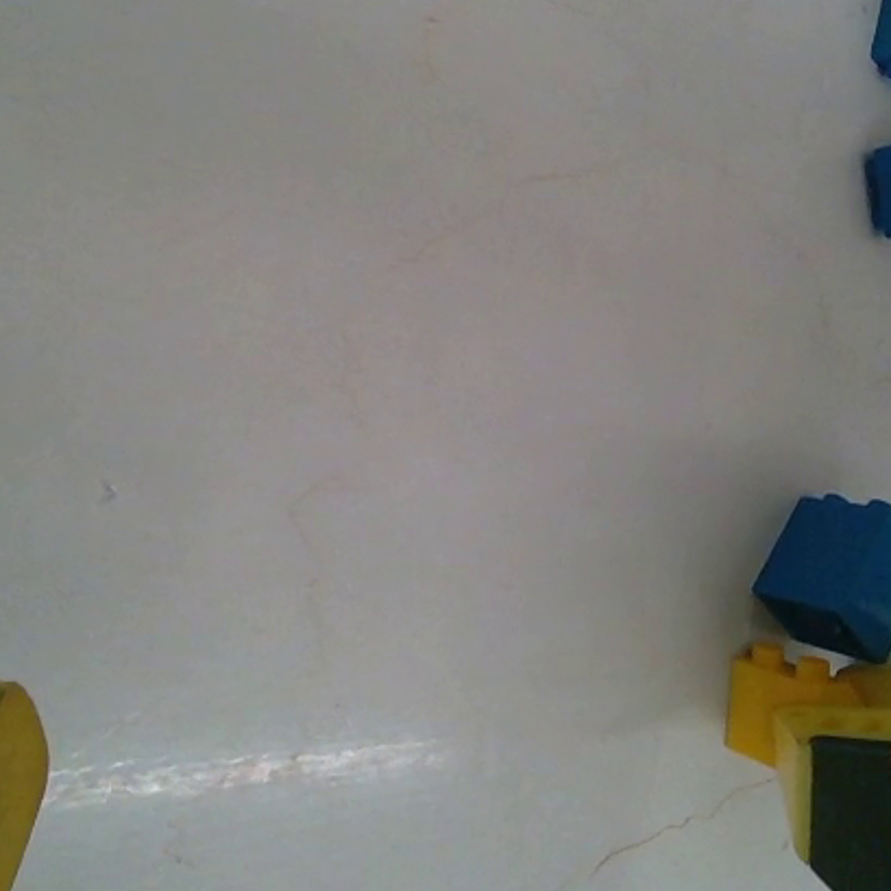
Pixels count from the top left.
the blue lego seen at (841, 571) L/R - right
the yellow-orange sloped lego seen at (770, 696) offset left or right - 4 inches to the right
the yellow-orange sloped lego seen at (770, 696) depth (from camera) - 10 inches
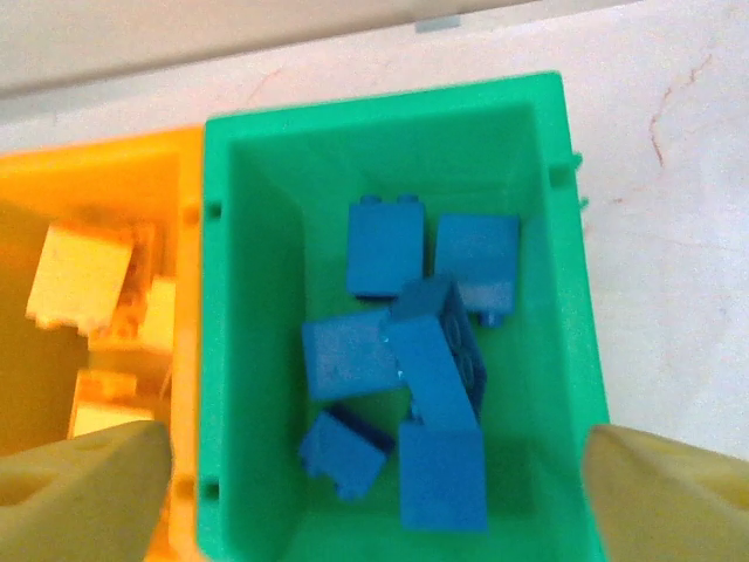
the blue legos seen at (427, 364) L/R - right
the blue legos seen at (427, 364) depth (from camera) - 6 inches
